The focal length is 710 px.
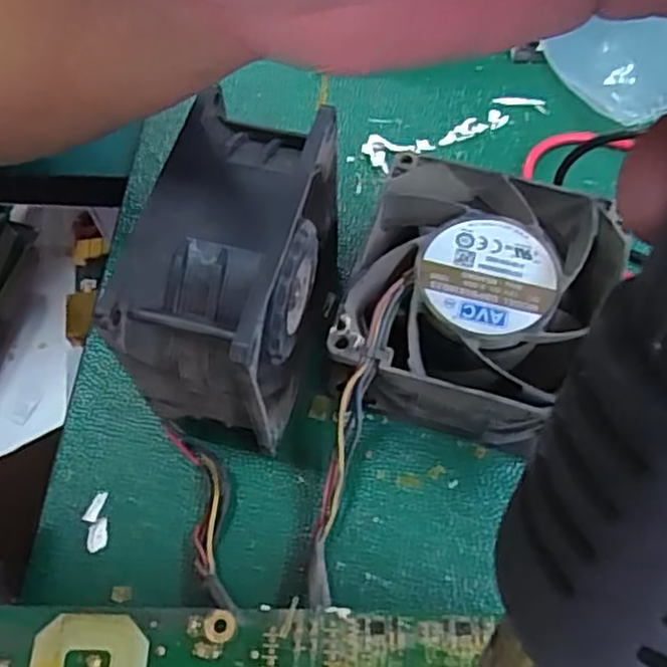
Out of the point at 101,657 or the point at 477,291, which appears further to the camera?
the point at 477,291

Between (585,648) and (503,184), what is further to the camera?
(503,184)

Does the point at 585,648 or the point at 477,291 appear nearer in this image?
the point at 585,648

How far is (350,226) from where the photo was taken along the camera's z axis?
0.908 ft

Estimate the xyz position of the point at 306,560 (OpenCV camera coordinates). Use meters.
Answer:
(-0.008, 0.067, 0.209)

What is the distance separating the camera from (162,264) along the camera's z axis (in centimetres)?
17.4

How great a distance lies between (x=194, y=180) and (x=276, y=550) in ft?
0.372

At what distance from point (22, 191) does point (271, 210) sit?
17.0 cm

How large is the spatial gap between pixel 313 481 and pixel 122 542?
6.3 cm

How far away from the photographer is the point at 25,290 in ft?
2.922

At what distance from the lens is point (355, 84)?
0.998ft

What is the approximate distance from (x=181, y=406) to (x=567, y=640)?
147mm

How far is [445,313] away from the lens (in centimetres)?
21.1

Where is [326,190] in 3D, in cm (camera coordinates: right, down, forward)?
(-0.2, -4.5, 22.2)

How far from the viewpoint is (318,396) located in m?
0.239

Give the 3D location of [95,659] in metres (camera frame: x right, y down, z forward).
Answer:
(-0.058, 0.080, 0.173)

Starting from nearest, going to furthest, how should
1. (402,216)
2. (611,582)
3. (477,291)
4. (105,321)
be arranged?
(611,582)
(105,321)
(477,291)
(402,216)

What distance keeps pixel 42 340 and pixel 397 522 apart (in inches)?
30.54

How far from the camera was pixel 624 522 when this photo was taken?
6.3cm

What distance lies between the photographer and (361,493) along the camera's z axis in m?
0.226

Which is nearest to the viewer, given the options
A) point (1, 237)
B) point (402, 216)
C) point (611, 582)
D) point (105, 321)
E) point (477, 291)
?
point (611, 582)

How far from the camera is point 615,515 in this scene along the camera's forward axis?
63 mm

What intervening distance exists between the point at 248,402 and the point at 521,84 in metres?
0.196
